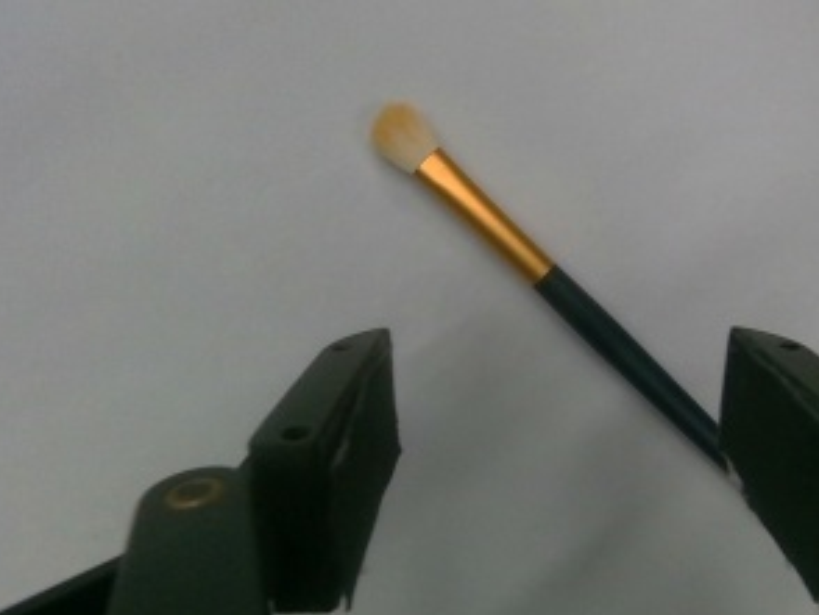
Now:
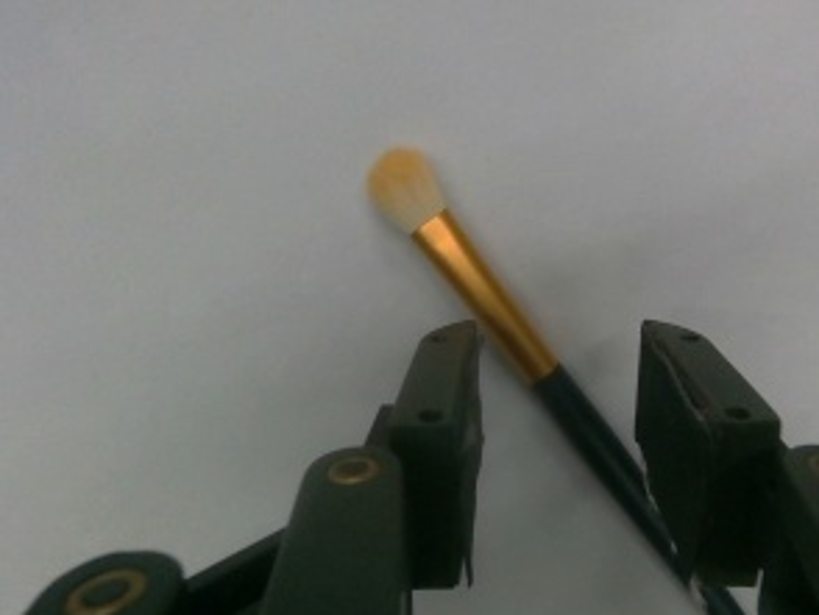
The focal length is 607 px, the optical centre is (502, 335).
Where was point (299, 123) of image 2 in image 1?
[307, 95]
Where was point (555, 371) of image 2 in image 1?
[553, 271]
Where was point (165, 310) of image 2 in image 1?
[214, 268]
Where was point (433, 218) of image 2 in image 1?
[429, 155]
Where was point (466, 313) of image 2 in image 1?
[470, 236]
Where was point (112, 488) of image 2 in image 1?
[185, 432]
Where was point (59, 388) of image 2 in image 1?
[131, 348]
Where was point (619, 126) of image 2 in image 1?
[574, 61]
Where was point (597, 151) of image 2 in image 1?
[559, 84]
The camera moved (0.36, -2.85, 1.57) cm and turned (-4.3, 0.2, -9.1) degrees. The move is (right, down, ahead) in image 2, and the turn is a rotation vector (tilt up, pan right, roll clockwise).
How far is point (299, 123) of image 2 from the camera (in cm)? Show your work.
Match in image 1: (307, 95)
Lens distortion: small
Corrected for the turn = (307, 95) rotated by (4.3, -0.2, 9.1) degrees = (343, 11)
Shift in y = 11 − 123 = -112 px
Pixels from centre = 11 − 335 = -324 px
Depth = (focal length × move down − pixels from centre × move ahead) / shift = (607 × (-2.85) − (-324) × 1.57) / (-112) = (-1729.95 − (-508.68)) / (-112) = -1221.27 / (-112) = 10.9 cm
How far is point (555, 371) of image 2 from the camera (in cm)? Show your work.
Match in image 1: (553, 271)
Lens distortion: small
Corrected for the turn = (553, 271) rotated by (4.3, -0.2, 9.1) degrees = (565, 234)
Shift in y = 234 − 371 = -137 px
Pixels from centre = 234 − 335 = -101 px
Depth = (focal length × move down − pixels from centre × move ahead) / shift = (607 × (-2.85) − (-101) × 1.57) / (-137) = (-1729.95 − (-158.57)) / (-137) = -1571.38 / (-137) = 11.5 cm
